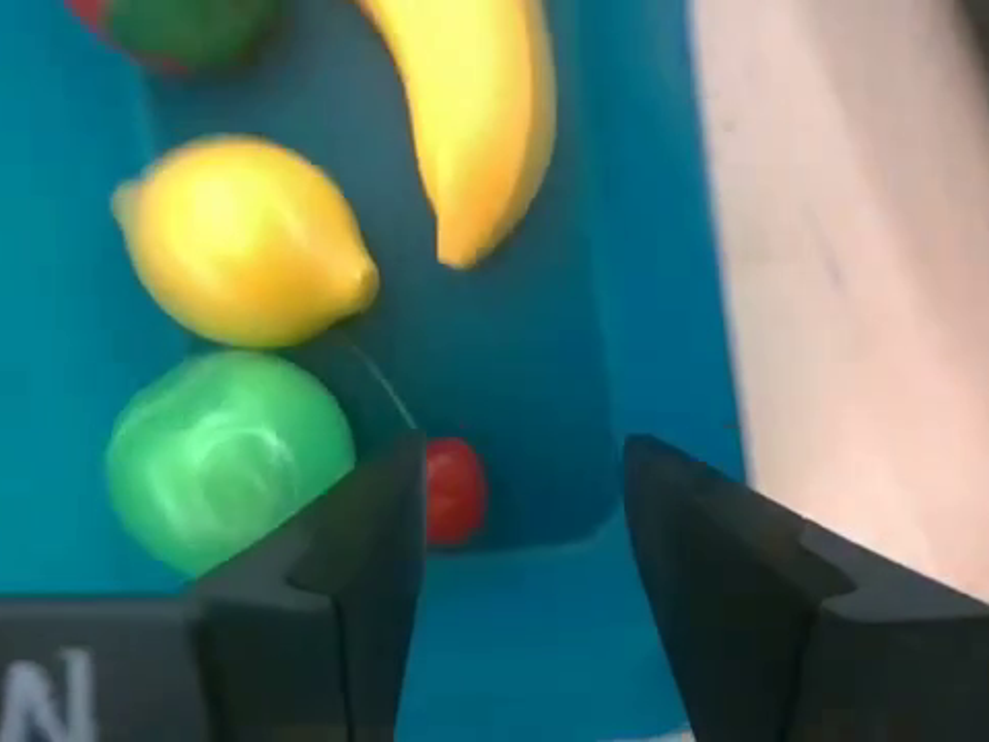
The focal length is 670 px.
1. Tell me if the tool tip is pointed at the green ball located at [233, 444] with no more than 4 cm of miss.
No.
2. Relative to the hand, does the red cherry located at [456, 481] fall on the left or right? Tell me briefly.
The red cherry located at [456, 481]? left.
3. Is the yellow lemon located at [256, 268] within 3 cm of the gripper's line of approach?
No.
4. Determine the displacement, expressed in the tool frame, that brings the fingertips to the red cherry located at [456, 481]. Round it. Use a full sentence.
Move the gripper 1 cm to the left, 2 cm down and 4 cm forward.
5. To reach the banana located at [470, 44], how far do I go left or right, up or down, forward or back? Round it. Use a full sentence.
I'd say 1 cm to the left, 7 cm up and 5 cm forward.
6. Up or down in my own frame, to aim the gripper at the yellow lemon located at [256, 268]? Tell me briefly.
Move the gripper up.
